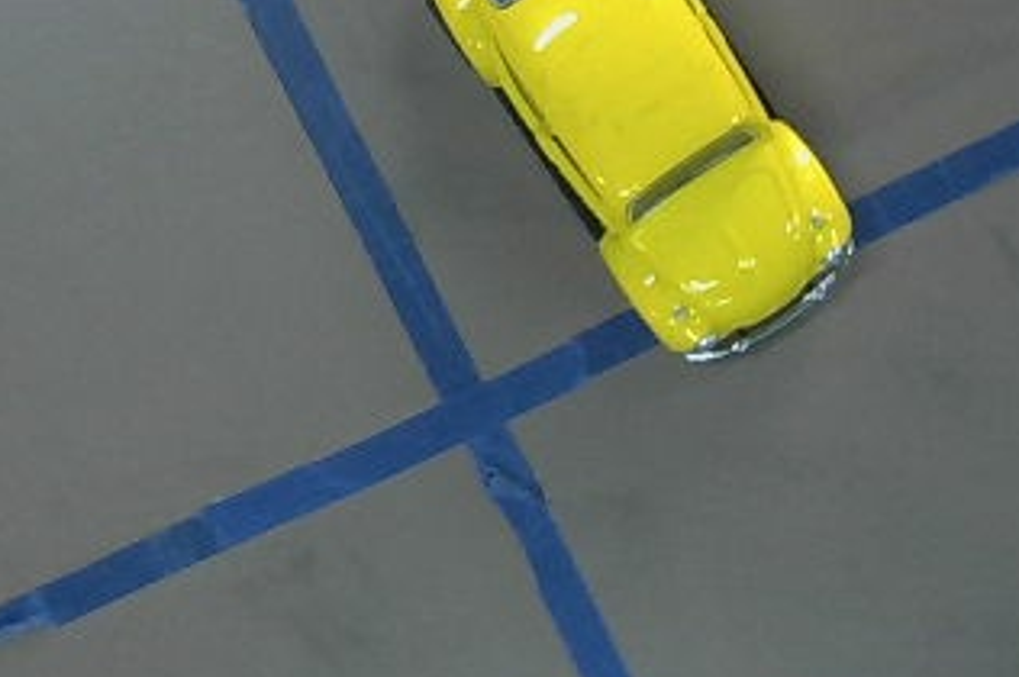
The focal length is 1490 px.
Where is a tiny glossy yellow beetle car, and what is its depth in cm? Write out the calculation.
Location: (633, 124)
Edge pixels: (539, 154), (721, 32)
Size in the image = √((721 - 539)² + (154 - 32)²) = 219 px
Physical size ≈ 4.4 cm
Distance = focal length · physical size / size in the image = 1490 · 4.4 / 219 = 29.9 cm
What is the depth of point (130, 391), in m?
0.320
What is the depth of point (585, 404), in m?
0.327
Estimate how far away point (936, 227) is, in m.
0.325
